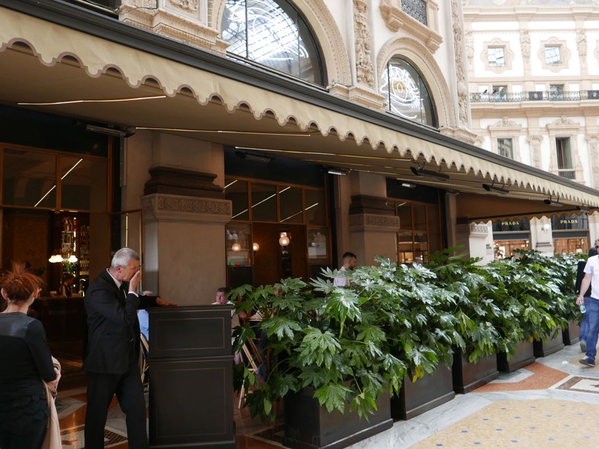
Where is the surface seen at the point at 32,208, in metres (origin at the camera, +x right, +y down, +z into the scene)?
(-3.20, -0.20, 6.21)

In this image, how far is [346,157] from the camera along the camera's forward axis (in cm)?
825

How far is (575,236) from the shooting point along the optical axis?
3625 centimetres

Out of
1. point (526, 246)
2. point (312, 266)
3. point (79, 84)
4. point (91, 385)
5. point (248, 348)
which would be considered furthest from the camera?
point (526, 246)

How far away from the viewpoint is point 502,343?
21.5 ft

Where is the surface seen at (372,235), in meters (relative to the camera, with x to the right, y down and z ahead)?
(1.48, 0.21, 10.40)

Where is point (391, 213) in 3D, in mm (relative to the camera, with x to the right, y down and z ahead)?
(1959, -227, 11005)

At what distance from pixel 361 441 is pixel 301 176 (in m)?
5.94

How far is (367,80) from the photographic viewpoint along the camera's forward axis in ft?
34.6

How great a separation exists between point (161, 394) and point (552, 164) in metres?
37.2

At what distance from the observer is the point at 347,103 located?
205 inches

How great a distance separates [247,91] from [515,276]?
5.25 m

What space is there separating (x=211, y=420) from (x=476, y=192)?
34.8 feet

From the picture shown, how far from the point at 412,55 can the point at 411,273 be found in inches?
341

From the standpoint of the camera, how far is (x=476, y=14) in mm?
37413

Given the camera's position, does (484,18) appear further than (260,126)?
Yes

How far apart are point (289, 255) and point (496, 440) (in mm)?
8439

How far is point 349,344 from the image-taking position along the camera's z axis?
4.61 meters

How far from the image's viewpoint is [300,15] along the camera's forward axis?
987cm

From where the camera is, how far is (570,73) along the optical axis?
1466 inches

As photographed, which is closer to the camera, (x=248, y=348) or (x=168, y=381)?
(x=168, y=381)

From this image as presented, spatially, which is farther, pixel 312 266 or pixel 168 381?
pixel 312 266

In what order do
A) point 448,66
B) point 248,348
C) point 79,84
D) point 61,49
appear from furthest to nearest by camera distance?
point 448,66
point 248,348
point 79,84
point 61,49
